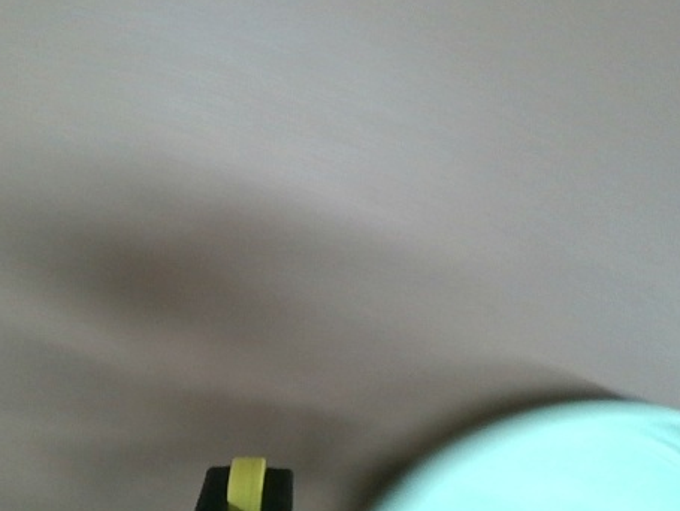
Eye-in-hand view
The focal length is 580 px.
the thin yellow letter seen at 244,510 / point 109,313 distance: 9.1 centimeters
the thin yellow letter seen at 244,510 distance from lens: 12.9 centimeters
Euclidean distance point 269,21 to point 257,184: 5.1 centimeters
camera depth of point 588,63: 20.8 centimeters
